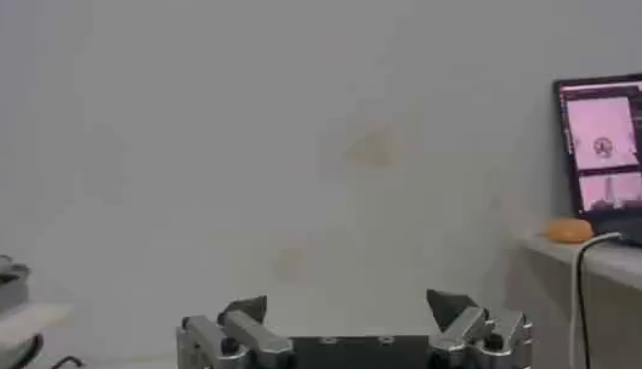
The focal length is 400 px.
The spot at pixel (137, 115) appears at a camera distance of 26.0 inches.
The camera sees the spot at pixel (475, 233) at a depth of 26.6 inches.
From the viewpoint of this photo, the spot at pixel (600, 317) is 25.9 inches away.
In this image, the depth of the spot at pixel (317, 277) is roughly 26.3 inches.
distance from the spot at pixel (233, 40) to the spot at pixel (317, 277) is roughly 16.4 inches
